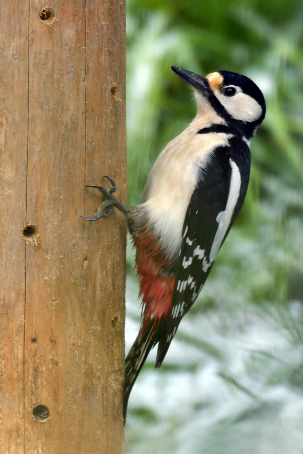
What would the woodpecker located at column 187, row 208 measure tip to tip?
21 cm
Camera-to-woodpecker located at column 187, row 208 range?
44 cm
